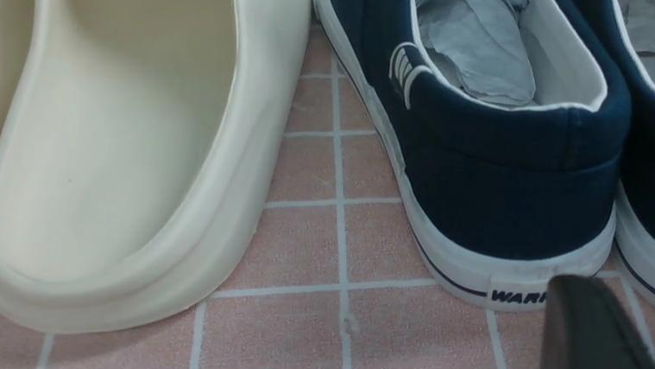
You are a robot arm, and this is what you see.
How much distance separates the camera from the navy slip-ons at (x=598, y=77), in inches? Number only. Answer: 9.5
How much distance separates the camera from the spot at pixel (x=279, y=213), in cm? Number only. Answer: 31.4
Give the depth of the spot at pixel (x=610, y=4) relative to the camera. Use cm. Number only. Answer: 27.3
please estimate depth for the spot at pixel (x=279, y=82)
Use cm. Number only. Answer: 30.6
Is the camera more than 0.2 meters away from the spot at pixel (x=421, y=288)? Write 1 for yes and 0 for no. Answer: 1
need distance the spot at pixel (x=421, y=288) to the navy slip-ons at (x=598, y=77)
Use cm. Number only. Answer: 9.6
